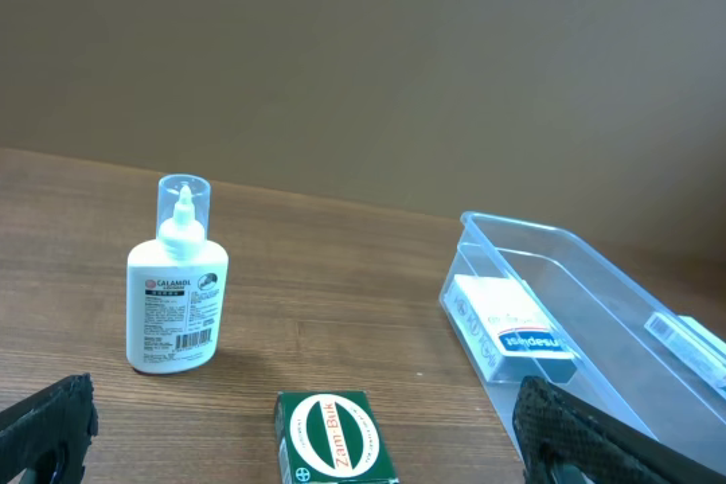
> Which side edge, right or left, would the container at 629,309 leave the frame through if it took the longest horizontal path out?
left
> Between the container at 629,309 and the image centre, which has the larger pixel x-coordinate, the centre or the object?
the object
